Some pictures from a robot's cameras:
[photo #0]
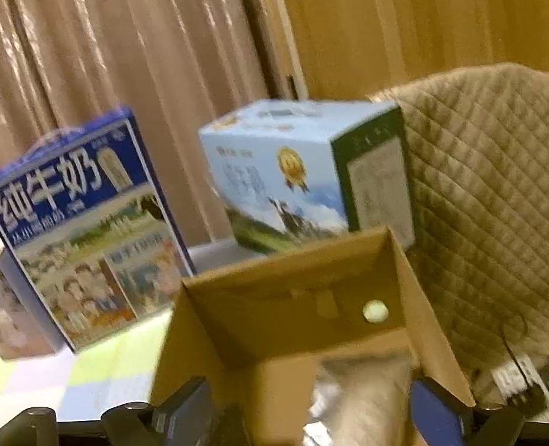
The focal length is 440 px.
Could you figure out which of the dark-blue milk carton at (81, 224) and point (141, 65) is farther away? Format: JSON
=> {"estimate": "point (141, 65)"}
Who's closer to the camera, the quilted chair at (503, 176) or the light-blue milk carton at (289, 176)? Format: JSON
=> {"estimate": "light-blue milk carton"}
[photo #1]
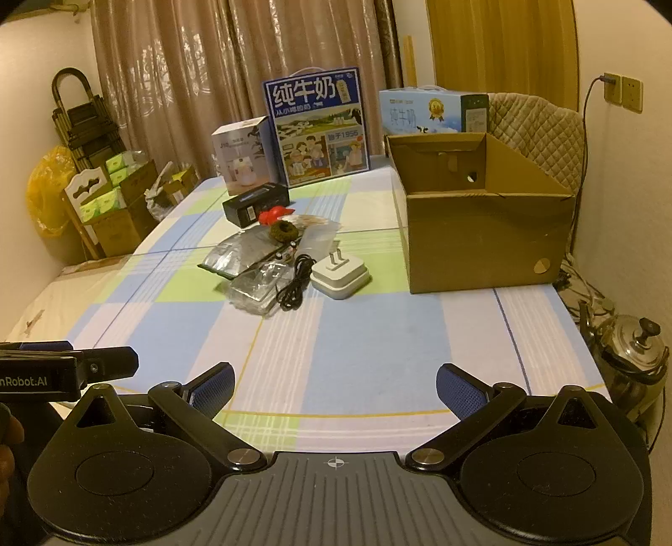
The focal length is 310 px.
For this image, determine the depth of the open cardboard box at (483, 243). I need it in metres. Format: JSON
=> {"estimate_m": 0.336}
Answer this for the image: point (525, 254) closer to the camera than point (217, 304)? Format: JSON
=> {"estimate": true}
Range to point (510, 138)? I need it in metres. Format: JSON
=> {"estimate_m": 0.739}
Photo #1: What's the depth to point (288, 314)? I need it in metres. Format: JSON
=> {"estimate_m": 0.401}
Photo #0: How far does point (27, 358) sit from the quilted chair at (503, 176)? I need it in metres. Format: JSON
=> {"estimate_m": 0.829}
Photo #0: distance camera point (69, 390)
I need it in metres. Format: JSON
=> {"estimate_m": 0.537}
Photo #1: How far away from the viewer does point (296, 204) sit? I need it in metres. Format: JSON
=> {"estimate_m": 0.681}
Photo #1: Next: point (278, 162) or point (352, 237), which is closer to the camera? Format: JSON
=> {"estimate": "point (352, 237)"}
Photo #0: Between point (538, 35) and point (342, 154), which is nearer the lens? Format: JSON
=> {"estimate": "point (342, 154)"}
